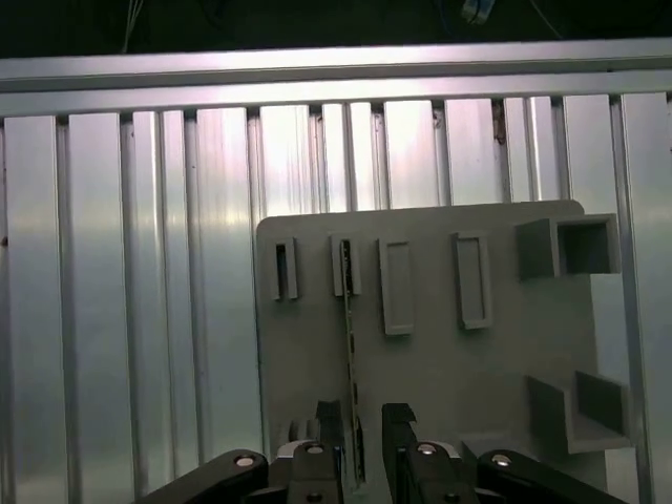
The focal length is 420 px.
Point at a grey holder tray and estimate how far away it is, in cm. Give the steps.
Position in the image: (452, 330)
Edges: (261, 363), (594, 343)
Size in the image = √((594 - 261)² + (363 - 343)²) = 334 px
Actual size ≈ 20.7 cm
Distance = focal length × actual size / size in the image = 420 × 20.7 / 334 = 26.0 cm
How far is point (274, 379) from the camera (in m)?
0.250
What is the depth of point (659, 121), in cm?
27.3
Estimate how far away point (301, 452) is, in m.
0.112
